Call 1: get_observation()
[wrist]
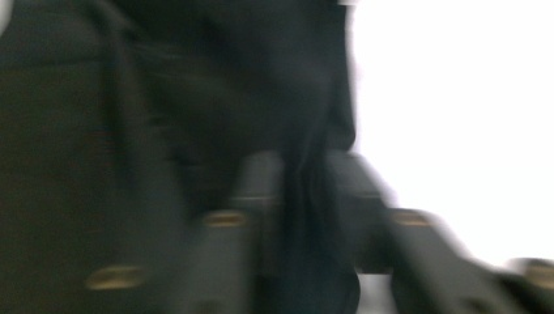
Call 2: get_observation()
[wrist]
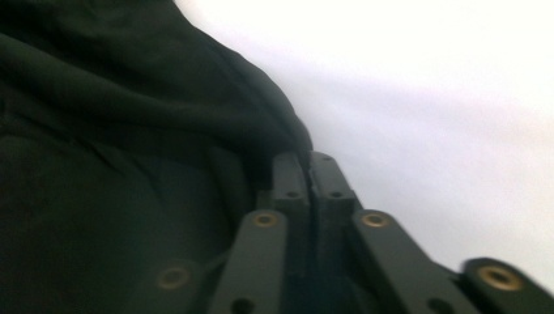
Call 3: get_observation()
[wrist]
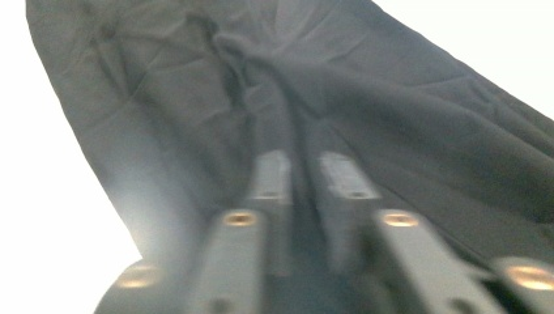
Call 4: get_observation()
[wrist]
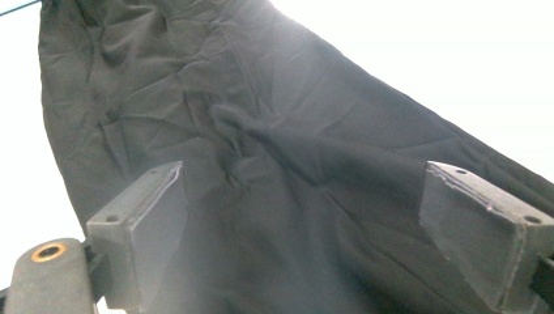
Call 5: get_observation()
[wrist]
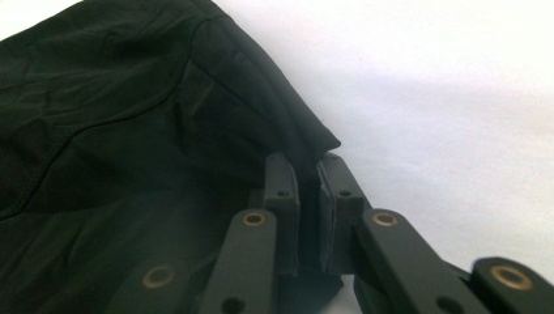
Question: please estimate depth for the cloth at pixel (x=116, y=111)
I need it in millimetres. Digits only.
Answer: 168

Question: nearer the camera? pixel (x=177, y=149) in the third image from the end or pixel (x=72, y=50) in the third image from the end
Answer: pixel (x=177, y=149) in the third image from the end

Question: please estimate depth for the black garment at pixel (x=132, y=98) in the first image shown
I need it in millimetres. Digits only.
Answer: 165

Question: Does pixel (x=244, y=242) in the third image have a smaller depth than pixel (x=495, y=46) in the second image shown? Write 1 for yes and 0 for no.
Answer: 1

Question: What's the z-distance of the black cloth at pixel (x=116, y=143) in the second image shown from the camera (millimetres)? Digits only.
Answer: 163

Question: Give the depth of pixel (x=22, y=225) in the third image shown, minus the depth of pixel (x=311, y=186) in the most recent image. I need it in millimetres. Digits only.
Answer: 52

